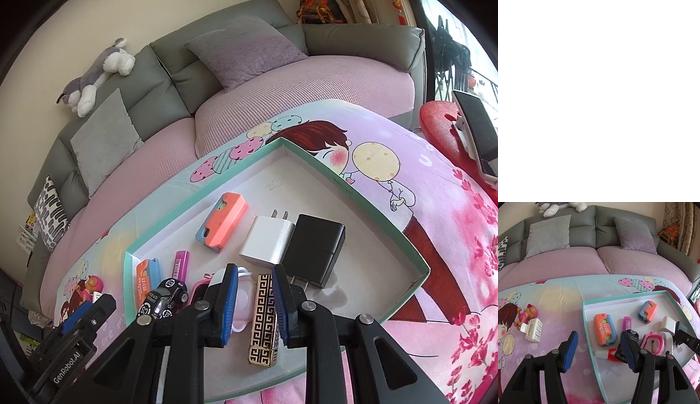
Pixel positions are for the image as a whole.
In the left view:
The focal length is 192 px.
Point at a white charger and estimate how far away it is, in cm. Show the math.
Location: (268, 241)
Edge pixels: (249, 229), (287, 245)
Size in pixels = √((287 − 249)² + (245 − 229)²) = 41 px
Actual size ≈ 3.8 cm
Distance = focal length × actual size ÷ size in pixels = 192 × 3.8 ÷ 41 = 17.8 cm
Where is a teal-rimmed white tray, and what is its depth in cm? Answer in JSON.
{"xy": [358, 204], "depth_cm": 15.9}
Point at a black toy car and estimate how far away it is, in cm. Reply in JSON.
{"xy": [169, 297], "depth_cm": 17.0}
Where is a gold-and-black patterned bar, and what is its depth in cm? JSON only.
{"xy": [265, 320], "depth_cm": 13.9}
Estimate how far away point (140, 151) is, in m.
0.656
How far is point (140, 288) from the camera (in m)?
0.207
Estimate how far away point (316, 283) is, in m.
0.134
